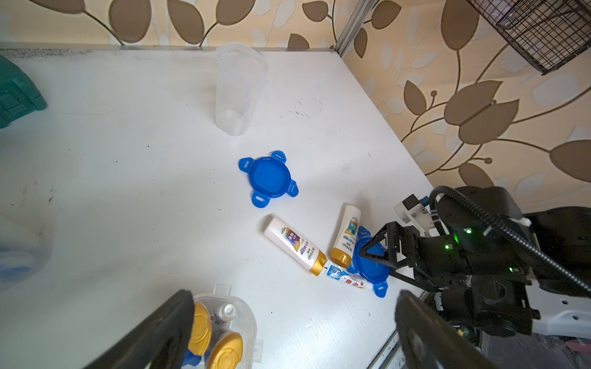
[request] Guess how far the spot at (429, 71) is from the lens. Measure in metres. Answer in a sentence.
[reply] It's about 0.600 meters away.
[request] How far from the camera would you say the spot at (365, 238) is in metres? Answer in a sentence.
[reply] The spot at (365, 238) sits about 0.425 meters away.
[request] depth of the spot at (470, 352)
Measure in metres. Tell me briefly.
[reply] About 0.061 meters.
